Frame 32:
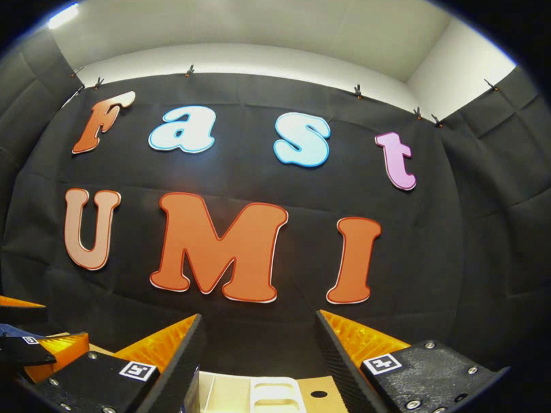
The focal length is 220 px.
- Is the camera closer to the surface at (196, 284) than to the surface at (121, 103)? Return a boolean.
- True
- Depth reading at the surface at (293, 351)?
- 54.7 centimetres
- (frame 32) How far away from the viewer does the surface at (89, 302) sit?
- 44.1 centimetres
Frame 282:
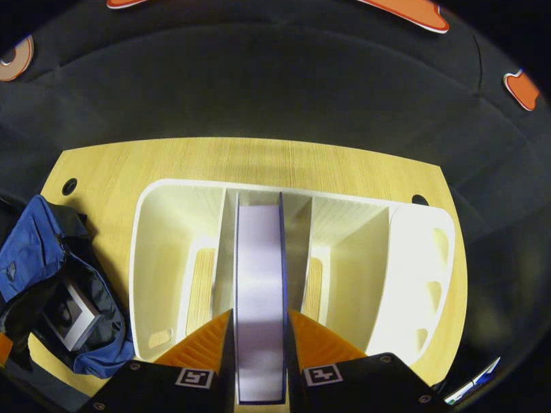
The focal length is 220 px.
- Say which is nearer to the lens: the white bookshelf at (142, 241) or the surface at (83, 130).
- The white bookshelf at (142, 241)
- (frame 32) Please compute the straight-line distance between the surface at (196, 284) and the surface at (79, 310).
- 46.8 centimetres
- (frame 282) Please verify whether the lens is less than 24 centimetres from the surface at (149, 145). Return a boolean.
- False
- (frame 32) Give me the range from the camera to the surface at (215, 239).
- 55.5 centimetres
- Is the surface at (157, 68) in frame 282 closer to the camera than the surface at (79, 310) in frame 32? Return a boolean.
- True
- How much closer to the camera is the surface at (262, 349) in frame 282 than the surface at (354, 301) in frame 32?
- 48.0 centimetres
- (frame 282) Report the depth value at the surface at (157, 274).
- 23.2 centimetres
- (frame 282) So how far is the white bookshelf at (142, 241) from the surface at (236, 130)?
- 31.2 centimetres
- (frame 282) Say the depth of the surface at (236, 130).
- 41.0 centimetres
